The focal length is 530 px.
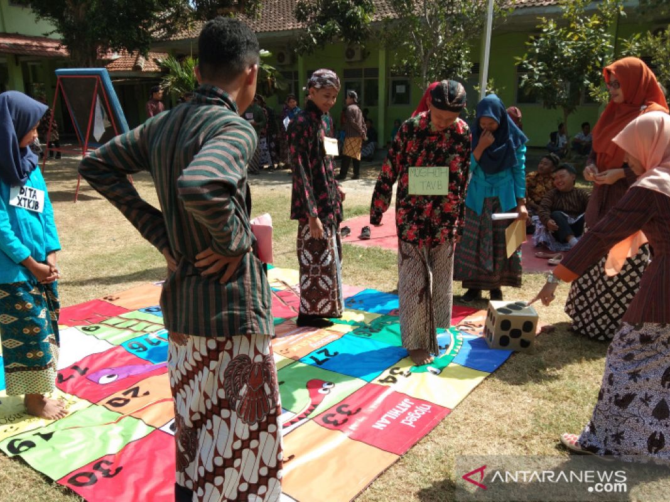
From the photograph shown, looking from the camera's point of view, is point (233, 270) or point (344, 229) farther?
point (344, 229)

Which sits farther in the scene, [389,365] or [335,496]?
[389,365]

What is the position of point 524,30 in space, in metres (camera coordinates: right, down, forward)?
(4.82, -5.61, 13.42)

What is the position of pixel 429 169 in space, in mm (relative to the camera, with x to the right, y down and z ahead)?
(555, -479, 3114)

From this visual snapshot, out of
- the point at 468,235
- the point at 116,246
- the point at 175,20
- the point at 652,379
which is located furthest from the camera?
the point at 175,20

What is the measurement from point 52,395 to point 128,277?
2.44 metres

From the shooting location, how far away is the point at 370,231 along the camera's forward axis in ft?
22.5

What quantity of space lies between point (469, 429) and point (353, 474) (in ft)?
2.29

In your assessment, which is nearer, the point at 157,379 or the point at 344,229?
the point at 157,379

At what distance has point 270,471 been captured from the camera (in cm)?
175

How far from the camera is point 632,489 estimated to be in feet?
7.41

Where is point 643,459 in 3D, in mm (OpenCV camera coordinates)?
(1373, 928, 2340)

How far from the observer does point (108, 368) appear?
11.0 feet

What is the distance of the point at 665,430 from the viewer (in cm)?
228

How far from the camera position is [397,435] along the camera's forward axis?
2.64 meters

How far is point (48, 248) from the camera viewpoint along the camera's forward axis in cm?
274

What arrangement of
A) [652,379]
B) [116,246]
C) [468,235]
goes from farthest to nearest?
1. [116,246]
2. [468,235]
3. [652,379]

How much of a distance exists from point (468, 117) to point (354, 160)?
119 inches

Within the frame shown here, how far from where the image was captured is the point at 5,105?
2.42 metres

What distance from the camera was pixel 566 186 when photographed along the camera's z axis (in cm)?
592

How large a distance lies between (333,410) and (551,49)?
382 inches

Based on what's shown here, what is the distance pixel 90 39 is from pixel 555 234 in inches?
482

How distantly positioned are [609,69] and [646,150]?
143 cm
